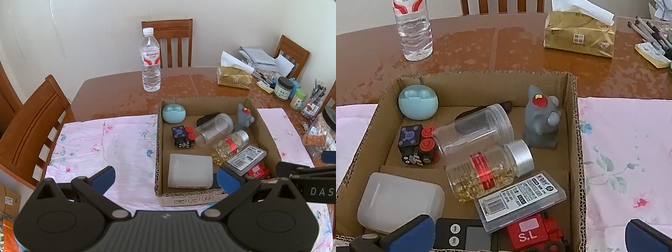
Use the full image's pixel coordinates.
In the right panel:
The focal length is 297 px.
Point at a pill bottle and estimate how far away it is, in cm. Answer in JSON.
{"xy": [488, 171], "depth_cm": 29.9}
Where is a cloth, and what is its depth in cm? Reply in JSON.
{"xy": [641, 157], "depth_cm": 38.6}
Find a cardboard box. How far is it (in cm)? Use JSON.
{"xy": [578, 132], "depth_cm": 31.4}
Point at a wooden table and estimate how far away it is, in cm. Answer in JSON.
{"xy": [517, 49], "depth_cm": 54.2}
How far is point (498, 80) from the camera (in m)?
0.39
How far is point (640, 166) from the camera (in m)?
0.38
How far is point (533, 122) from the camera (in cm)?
34.2
